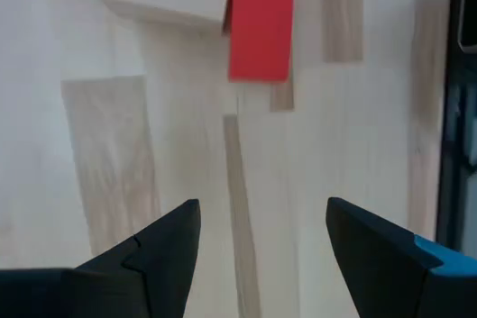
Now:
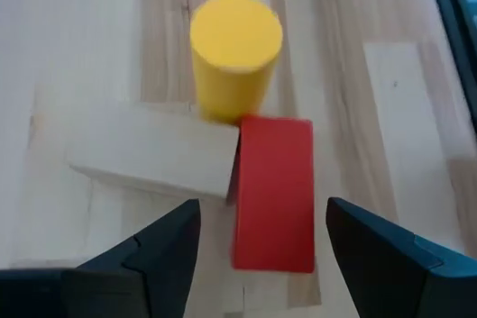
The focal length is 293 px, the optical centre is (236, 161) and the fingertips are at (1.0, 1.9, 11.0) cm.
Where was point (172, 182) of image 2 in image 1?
[179, 10]
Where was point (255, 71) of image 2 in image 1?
out of view
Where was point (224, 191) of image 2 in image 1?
[221, 19]
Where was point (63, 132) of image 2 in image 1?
out of view
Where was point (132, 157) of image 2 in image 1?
out of view
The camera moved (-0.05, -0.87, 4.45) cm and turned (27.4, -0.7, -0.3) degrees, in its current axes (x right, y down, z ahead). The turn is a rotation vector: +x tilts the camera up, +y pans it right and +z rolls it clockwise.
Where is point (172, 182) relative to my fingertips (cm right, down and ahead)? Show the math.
In image 1: (179, 10)
Lens distortion: small, but there's too little parallax to triangulate reliably
Depth by eye ≈ 11.0 cm
Right of the camera = (x − centre x) × depth ÷ focal length = (172 − 236) × 11.0 ÷ 293 = -2.4 cm
Down from the camera = (y − centre y) × depth ÷ focal length = (182 − 161) × 11.0 ÷ 293 = 0.8 cm
From the fingertips = (right, down, depth) − fingertips = (-2.4, 0.8, 11.0) − (1.0, 1.9, 11.0) = (-3.4, -1.1, 0.0) cm
Would closing now pinch that exact spot? maybe
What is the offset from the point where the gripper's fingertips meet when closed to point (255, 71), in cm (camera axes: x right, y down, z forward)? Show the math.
In image 1: out of view, so can't triangulate
Depth by eye ≈ 9.3 cm
Right of the camera = (x − centre x) × depth ÷ focal length = (255 − 236) × 9.3 ÷ 293 = 0.6 cm
Down from the camera = (y − centre y) × depth ÷ focal length = (71 − 161) × 9.3 ÷ 293 = -2.9 cm
From the fingertips = (right, down, depth) − fingertips = (0.6, -2.9, 9.3) − (1.0, 1.9, 11.0) = (-0.4, -4.8, -1.7) cm
Would closing now pinch that exact spot? no
